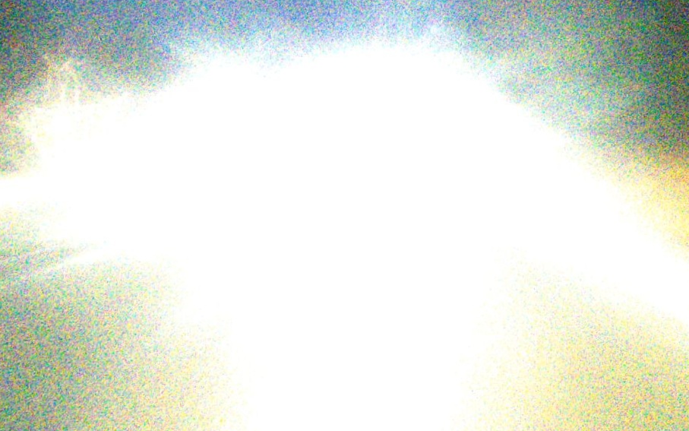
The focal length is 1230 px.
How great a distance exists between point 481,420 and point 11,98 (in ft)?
170

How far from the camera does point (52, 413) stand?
6977 mm

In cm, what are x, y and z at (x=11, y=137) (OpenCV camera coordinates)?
(-1407, -322, 5419)

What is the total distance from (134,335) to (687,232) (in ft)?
33.6

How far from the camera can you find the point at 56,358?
27.6 feet

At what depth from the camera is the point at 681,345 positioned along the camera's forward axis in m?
8.80

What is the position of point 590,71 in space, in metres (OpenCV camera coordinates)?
(10.64, -5.92, 52.13)

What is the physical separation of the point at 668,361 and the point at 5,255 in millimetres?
9095

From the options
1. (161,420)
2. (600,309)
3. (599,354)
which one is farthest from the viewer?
(600,309)

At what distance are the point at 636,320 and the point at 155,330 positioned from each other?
3.84 metres

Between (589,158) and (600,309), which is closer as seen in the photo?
(600,309)

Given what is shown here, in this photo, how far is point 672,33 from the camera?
33872 millimetres

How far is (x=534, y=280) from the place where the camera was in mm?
12607

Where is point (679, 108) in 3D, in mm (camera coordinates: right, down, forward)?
(8661, -2627, 31019)

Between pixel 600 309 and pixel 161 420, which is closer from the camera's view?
pixel 161 420

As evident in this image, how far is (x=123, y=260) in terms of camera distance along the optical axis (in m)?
14.4

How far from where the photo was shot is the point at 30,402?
722 centimetres

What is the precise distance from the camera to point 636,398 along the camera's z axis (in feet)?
23.6

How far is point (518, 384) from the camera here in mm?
7423

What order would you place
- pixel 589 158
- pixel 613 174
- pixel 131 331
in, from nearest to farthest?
pixel 131 331, pixel 613 174, pixel 589 158

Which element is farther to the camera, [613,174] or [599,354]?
[613,174]

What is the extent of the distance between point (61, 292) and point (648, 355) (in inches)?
218

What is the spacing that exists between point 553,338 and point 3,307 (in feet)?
15.2
